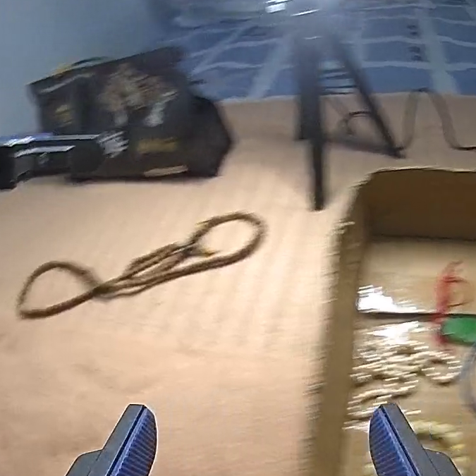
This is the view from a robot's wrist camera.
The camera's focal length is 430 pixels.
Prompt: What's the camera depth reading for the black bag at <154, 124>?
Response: ~42.5 centimeters

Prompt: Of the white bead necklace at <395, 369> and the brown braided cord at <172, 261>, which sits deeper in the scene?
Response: The brown braided cord

